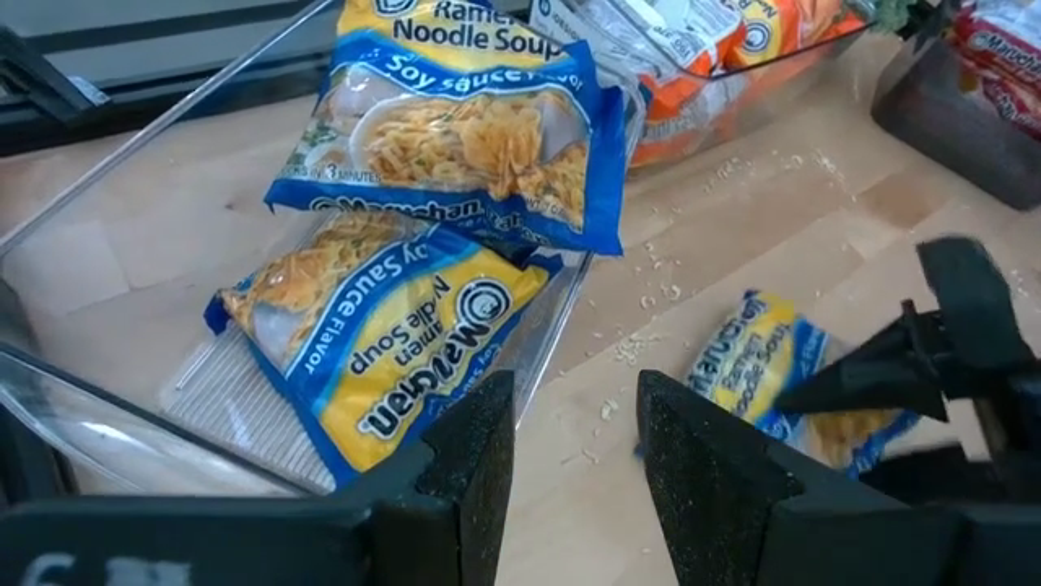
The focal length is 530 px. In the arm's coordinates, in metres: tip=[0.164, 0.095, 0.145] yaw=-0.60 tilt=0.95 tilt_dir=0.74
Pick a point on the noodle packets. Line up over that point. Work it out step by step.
Noodle packets: pixel (426, 318)
Going straight down, the gripper lands at: (445, 518)
Offset right in the image ~ -0.024 m
Offset up in the image ~ 0.061 m
Image right, in the arm's axes = (cos(yaw), sin(yaw)) = (cos(-0.60), sin(-0.60)) = (0.825, -0.565)
Image up, in the arm's axes = (-sin(yaw), cos(yaw)) = (0.565, 0.825)
Move = offset right * image right + offset up * image up = -0.024 * (0.825, -0.565) + 0.061 * (0.565, 0.825) = (0.015, 0.064) m
Target = tip + move = (0.164, 0.095) + (0.015, 0.064) = (0.179, 0.159) m
Length of the move = sqrt(0.015**2 + 0.064**2) = 0.066 m
Lined up to begin with (within 0.02 m)? 0.066 >= 0.02, so no
